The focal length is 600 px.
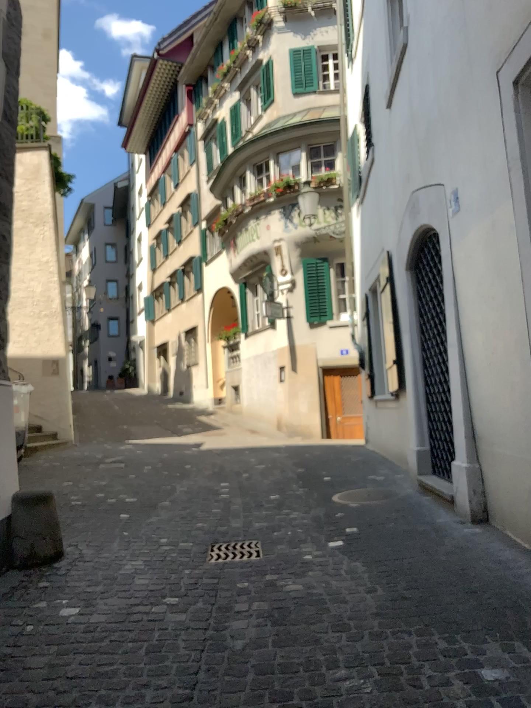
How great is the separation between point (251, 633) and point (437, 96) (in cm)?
409

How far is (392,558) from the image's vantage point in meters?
3.71

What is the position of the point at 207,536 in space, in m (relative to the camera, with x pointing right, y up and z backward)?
(-0.45, -1.39, -4.49)

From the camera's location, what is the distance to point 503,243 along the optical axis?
140 inches

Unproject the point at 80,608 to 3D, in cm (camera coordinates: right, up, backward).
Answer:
(-99, -136, -317)

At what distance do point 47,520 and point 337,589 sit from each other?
6.74 feet

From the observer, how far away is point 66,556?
4.08 meters

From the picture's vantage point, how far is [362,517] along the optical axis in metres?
4.82

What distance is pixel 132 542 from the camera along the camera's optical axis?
4.39 m

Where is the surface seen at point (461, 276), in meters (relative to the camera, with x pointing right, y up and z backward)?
(1.42, 0.55, -4.33)

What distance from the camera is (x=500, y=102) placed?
11.3 ft

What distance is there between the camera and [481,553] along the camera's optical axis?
12.1ft

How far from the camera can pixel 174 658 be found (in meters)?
2.60

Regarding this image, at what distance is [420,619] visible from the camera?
110 inches

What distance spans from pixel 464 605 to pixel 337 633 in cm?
67
